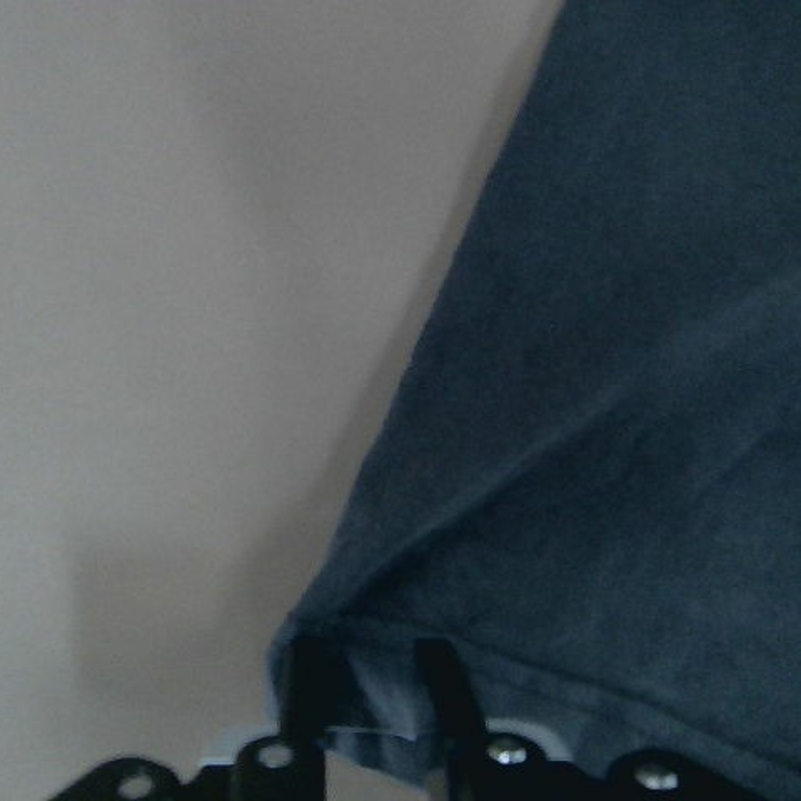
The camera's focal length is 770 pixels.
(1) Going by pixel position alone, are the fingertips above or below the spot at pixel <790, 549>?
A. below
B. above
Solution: A. below
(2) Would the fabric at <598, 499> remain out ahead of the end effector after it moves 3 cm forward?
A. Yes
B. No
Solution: B. No
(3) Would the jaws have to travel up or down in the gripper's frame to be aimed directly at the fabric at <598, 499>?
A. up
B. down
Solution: A. up
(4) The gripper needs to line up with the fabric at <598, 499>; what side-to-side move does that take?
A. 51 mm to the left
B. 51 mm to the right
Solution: B. 51 mm to the right
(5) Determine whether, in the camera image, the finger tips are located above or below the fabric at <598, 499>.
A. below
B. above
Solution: A. below
